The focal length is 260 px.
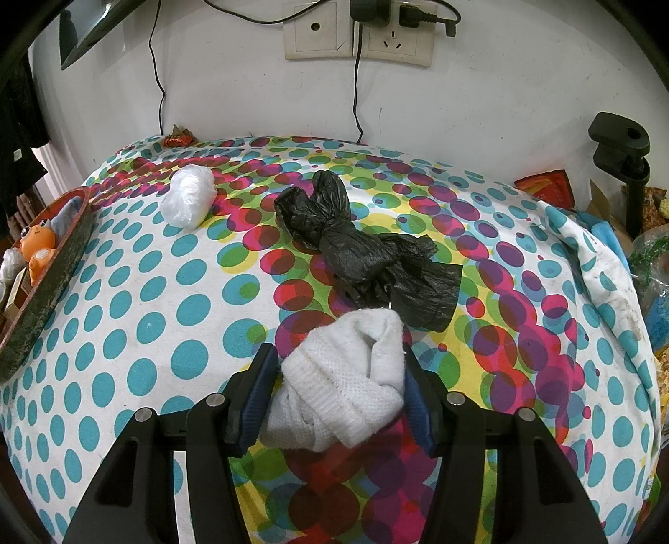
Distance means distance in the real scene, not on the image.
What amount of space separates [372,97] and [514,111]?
6.52 inches

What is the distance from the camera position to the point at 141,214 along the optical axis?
21.6 cm

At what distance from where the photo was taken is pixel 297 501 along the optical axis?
8.1 centimetres

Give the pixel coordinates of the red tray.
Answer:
(50,275)

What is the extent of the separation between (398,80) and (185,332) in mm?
308

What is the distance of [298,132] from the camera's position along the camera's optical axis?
30.2cm

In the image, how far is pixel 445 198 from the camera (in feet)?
0.707

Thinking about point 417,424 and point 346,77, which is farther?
point 346,77

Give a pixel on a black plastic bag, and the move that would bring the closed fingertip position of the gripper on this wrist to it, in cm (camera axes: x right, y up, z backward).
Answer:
(359, 255), offset (1.1, 5.0, 0.5)

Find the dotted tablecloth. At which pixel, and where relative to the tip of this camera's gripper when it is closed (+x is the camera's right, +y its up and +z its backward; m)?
(138, 301), offset (-0.141, 0.024, -0.017)

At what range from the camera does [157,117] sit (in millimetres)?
323

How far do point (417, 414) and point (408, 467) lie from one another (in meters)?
0.040

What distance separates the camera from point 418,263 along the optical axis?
0.137 metres

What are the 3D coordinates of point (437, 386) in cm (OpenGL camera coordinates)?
(3.7, -3.7, -8.2)

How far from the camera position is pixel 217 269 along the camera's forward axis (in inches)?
6.44

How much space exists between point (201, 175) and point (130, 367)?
160 millimetres

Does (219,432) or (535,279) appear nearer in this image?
(219,432)

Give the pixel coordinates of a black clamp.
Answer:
(623, 167)

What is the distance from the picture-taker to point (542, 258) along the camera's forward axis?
0.555ft

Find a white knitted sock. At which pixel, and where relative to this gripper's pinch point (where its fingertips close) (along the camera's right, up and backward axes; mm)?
[343,384], offset (2, 2, 45)

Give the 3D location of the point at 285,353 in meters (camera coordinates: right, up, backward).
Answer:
(-0.025, -0.036, -0.127)

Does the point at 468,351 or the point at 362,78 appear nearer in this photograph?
the point at 468,351
